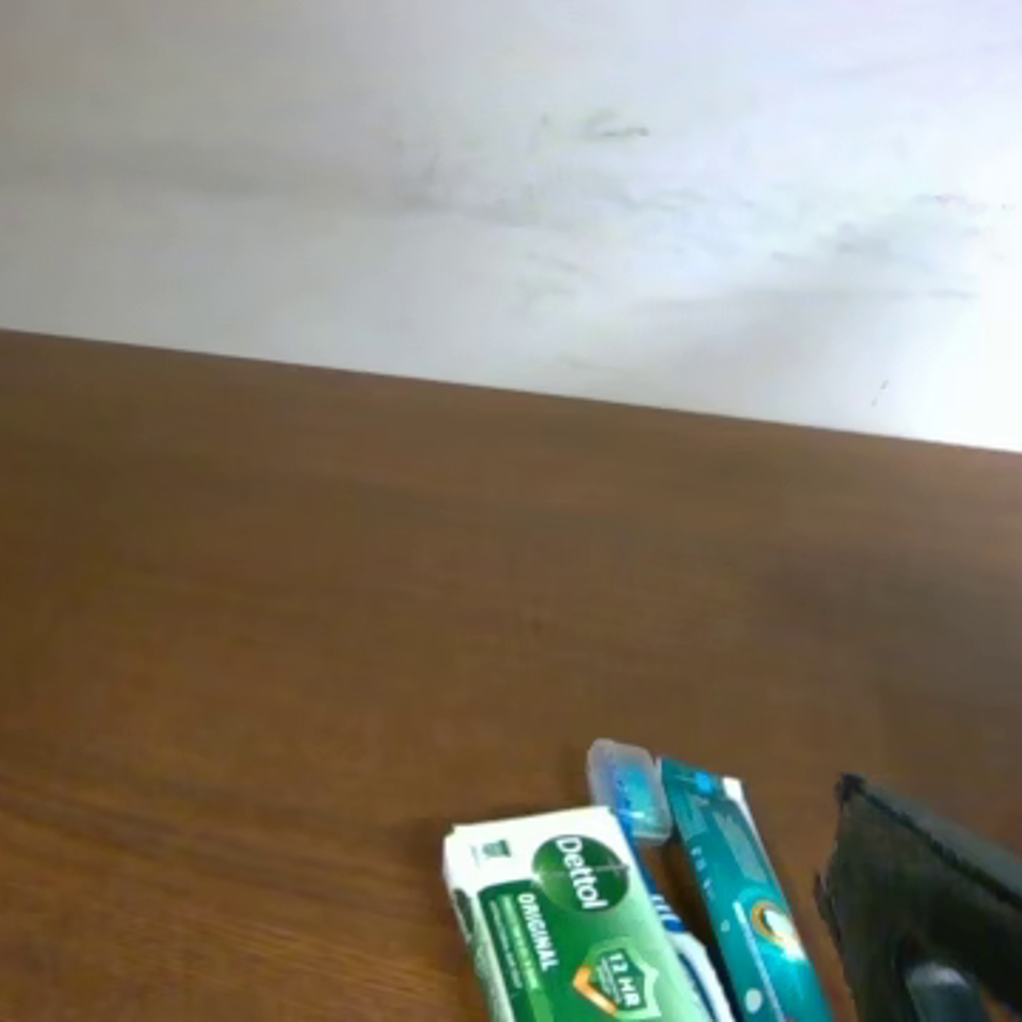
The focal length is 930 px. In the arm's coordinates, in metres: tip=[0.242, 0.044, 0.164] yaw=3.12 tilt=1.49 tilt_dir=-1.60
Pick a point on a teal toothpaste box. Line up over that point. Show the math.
Teal toothpaste box: pixel (770, 969)
Going straight down, the gripper lands: below the picture
Error right in the picture ~ 0.108 m
Error up in the picture ~ 0.085 m
Picture right, in the arm's axes = (cos(yaw), sin(yaw)) = (cos(3.12), sin(3.12)) = (-1.000, 0.022)
Picture up, in the arm's axes = (-sin(yaw), cos(yaw)) = (-0.022, -1.000)
Move = error right * picture right + error up * picture up = 0.108 * (-1.000, 0.022) + 0.085 * (-0.022, -1.000) = (-0.110, -0.083) m
New position = tip + move = (0.242, 0.044) + (-0.110, -0.083) = (0.132, -0.039) m
Length of the move = sqrt((-0.110)**2 + (-0.083)**2) = 0.138 m
Lined up already (within 0.02 m)? 0.138 >= 0.02, so no
